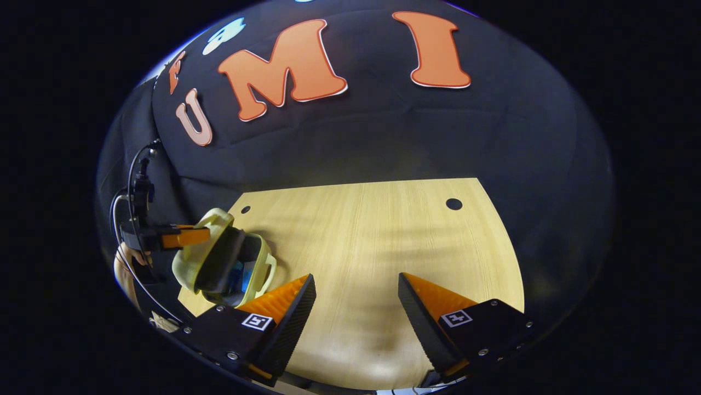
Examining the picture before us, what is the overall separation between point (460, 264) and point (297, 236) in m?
0.49

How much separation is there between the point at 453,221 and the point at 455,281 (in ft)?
0.66

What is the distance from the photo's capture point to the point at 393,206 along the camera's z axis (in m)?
0.55

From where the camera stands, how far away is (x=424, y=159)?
1.712ft

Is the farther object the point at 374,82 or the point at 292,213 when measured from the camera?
the point at 292,213

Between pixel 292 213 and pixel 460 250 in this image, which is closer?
pixel 460 250

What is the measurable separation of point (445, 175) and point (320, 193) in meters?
0.48

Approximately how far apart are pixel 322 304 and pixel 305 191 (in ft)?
1.69

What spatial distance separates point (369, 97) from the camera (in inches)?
14.74

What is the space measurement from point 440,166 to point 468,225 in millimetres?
244

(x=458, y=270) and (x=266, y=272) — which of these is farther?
(x=266, y=272)

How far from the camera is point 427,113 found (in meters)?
0.39

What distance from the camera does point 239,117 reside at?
43.8 cm

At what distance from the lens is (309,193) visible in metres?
0.71

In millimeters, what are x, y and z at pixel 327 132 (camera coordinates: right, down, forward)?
(-72, -237, 486)

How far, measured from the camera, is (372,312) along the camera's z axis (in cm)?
31.9

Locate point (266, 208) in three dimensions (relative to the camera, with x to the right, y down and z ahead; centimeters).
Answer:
(-37.1, 2.8, 70.8)

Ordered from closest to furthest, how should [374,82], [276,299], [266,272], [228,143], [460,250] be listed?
[276,299]
[374,82]
[460,250]
[266,272]
[228,143]

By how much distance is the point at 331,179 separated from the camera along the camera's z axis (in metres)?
0.67

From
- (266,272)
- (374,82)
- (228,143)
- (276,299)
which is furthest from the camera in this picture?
(228,143)

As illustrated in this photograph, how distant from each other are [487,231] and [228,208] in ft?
4.14

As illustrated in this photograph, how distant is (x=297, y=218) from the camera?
2.020 ft

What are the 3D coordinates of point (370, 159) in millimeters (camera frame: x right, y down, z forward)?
(63, -158, 560)
